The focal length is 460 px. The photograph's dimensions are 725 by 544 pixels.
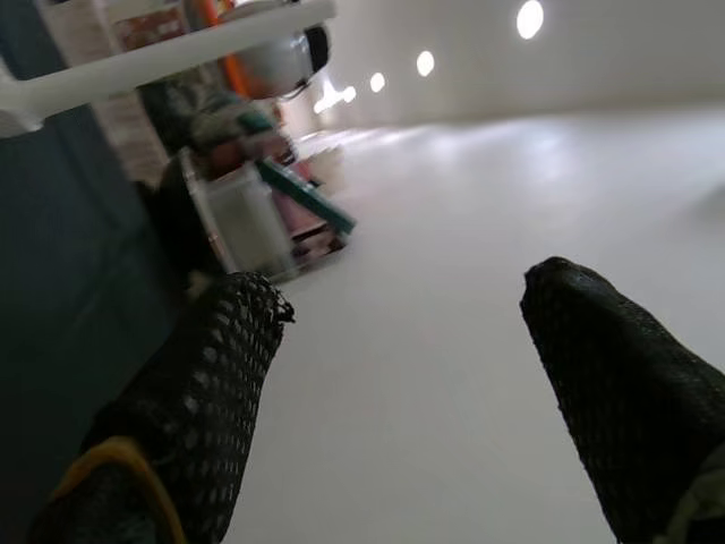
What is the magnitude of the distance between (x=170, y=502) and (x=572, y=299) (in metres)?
0.071

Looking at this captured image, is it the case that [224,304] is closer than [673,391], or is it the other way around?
[673,391]

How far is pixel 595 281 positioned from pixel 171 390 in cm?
7.2

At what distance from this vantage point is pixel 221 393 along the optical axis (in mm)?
70

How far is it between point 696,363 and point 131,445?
0.256 ft

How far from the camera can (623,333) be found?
69 millimetres

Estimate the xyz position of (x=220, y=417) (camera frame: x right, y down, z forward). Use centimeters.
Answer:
(-2.1, 2.2, 6.9)

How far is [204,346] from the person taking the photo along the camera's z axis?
0.071 meters

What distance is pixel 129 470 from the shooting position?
0.207ft

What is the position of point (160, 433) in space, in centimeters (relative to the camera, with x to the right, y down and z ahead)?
(-2.8, 2.3, 6.4)

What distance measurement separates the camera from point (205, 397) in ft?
0.218

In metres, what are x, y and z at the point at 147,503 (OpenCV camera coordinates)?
(-0.029, 0.032, 0.063)

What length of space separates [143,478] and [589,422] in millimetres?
67

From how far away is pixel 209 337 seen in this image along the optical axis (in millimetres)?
73

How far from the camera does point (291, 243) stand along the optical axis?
112.4 cm

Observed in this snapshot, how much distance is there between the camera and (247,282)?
0.090m

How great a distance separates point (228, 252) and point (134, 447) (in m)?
1.059

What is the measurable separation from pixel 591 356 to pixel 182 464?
0.207ft

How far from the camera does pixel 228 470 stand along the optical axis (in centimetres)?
7.0
